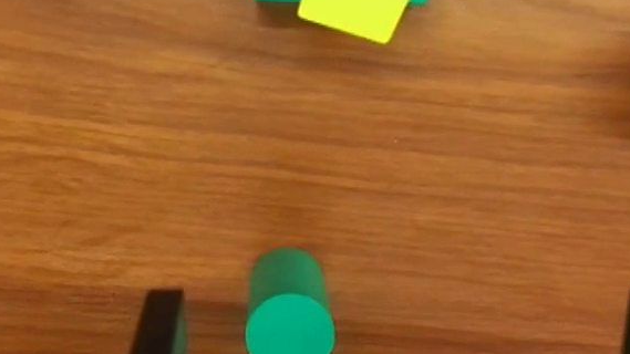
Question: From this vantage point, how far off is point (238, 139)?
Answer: Somewhere near 32.4 cm.

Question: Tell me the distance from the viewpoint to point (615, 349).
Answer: 34.2 cm.

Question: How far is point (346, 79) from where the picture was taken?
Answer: 32.1 cm from the camera.

